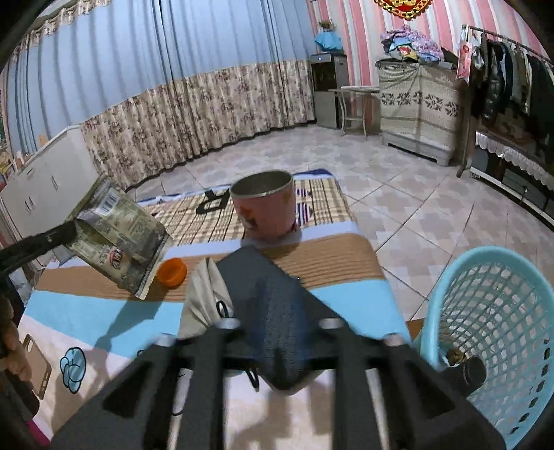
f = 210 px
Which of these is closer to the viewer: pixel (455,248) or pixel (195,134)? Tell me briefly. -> Pixel (455,248), I think.
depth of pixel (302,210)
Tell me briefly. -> 12 inches.
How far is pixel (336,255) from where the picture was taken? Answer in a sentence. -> The camera is 9 inches from pixel (336,255).
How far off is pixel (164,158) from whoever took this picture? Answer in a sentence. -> I'd estimate 79 inches.
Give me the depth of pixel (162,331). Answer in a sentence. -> Pixel (162,331) sits about 7 inches away.
